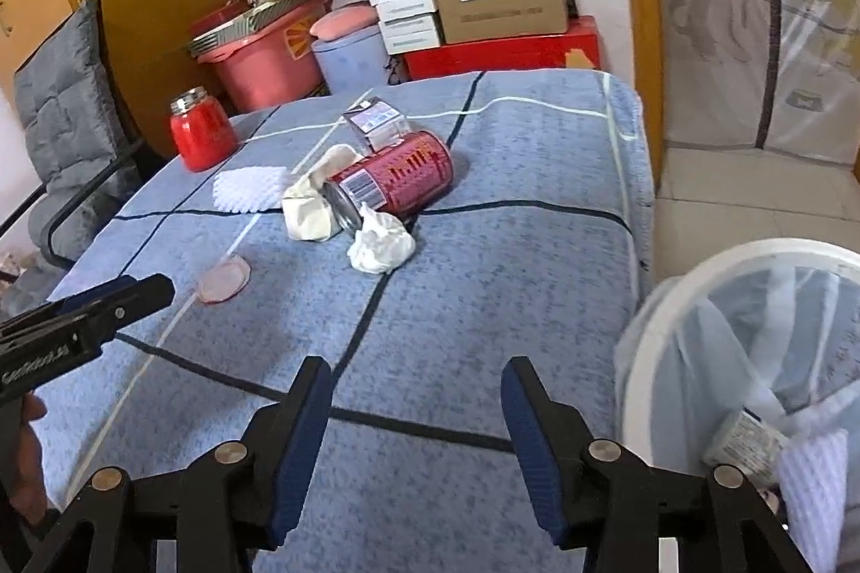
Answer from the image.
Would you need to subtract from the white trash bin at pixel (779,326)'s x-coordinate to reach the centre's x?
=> yes
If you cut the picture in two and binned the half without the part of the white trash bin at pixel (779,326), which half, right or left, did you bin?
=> left
